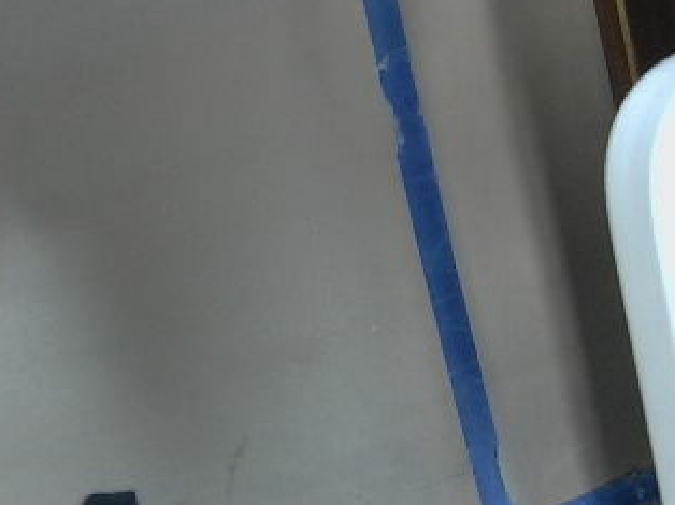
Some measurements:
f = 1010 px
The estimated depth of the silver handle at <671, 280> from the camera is 14 cm.
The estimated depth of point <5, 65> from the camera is 26 cm.
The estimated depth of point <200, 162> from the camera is 28 cm.
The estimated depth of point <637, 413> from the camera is 33 cm.
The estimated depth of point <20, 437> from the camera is 28 cm.
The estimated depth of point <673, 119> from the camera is 14 cm.
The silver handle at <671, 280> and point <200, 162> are 16 cm apart.
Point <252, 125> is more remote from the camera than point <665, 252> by 13 cm.
